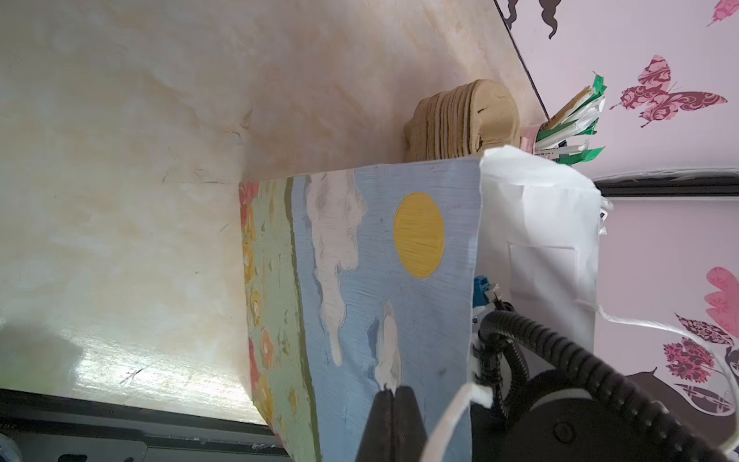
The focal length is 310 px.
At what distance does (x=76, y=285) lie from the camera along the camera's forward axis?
24.4cm

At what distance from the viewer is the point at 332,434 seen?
163 millimetres

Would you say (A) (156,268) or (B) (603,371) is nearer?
(B) (603,371)

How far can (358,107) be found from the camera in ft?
1.260

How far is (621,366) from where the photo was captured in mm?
703

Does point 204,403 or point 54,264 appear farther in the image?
point 204,403

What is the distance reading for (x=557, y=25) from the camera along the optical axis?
59.1 centimetres

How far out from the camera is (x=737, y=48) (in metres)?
0.495

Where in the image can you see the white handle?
(442, 429)

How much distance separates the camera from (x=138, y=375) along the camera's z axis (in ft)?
0.882

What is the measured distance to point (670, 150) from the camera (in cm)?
72.2

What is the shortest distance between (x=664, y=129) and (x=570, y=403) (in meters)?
0.891

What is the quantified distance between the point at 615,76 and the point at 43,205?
2.939ft

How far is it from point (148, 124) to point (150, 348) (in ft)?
0.569

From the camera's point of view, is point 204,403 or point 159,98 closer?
point 159,98

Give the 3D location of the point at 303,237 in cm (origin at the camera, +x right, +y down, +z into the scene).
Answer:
(-3.7, 0.4, 18.2)

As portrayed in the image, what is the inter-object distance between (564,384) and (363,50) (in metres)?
0.388

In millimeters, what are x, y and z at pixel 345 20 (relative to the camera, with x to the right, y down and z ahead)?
(-27, -229, 366)
